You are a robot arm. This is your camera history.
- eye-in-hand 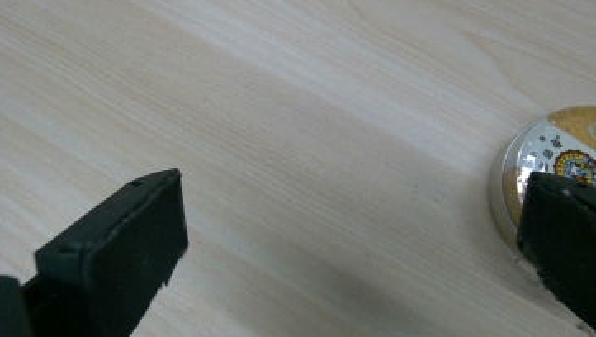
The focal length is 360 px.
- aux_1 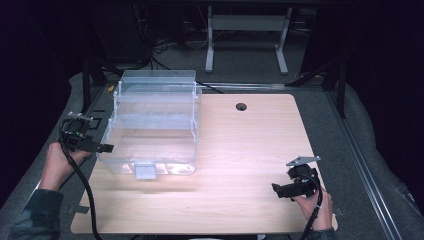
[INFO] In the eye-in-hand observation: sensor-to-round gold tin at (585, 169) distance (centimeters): 13.0
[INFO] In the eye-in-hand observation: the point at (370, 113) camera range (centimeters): 16.7
